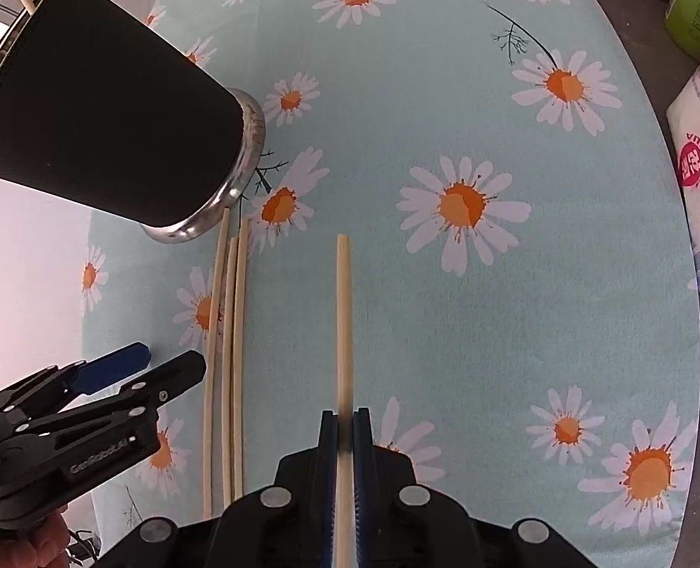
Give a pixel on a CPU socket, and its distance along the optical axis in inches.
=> I can't find the CPU socket in this picture.
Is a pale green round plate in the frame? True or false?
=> false
